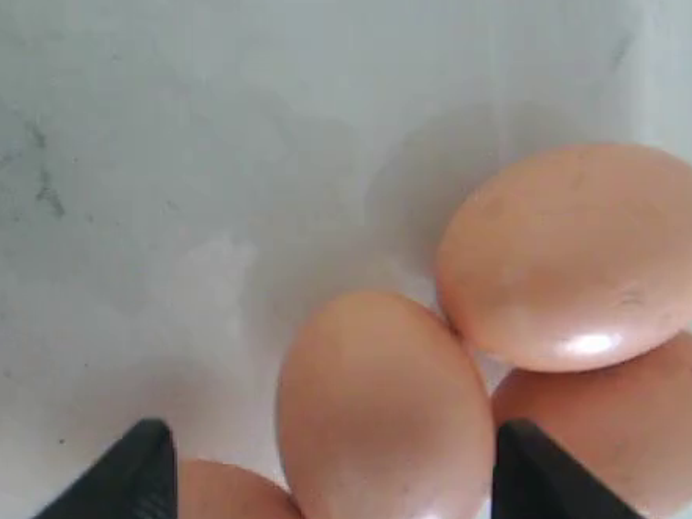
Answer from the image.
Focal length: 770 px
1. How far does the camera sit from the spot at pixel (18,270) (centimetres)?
About 15.0 centimetres.
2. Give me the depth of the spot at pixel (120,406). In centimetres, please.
About 16.5 centimetres.
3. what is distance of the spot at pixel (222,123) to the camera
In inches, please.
About 6.0 inches.
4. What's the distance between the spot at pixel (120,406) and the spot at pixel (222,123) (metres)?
About 0.064 metres.
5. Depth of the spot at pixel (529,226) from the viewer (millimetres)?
About 146 millimetres.
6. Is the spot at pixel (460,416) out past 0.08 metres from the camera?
Yes.
